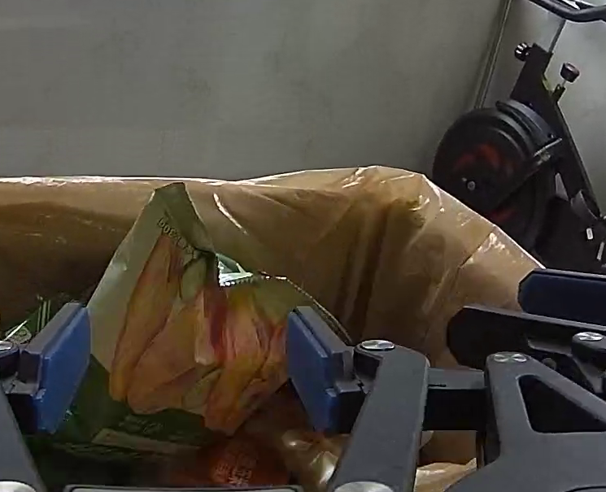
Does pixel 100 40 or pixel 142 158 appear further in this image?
pixel 142 158

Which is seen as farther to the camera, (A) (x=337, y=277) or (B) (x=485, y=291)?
(A) (x=337, y=277)

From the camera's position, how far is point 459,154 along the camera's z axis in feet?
5.879

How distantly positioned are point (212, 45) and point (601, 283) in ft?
4.580

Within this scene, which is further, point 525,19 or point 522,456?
point 525,19

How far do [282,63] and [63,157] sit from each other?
62.9 centimetres

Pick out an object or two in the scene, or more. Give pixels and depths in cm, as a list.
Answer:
- tan plastic bag [359, 228]: 34.6 cm
- exercise bike [497, 157]: 165.8 cm

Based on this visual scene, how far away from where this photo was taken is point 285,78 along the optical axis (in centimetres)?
160.4

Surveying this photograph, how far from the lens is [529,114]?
1.573 meters

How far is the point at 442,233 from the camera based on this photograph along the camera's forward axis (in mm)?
318

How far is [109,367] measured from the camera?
205 millimetres

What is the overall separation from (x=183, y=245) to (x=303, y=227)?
0.128 meters

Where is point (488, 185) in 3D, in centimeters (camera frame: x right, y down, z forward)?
(54.1, -16.3, 169.9)

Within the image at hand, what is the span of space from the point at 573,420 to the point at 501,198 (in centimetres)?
166.1

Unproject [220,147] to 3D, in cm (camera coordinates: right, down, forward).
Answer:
(-22.1, -26.3, 160.4)

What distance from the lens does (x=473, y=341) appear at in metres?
0.184

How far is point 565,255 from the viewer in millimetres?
1513

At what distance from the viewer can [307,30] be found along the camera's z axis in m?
1.571
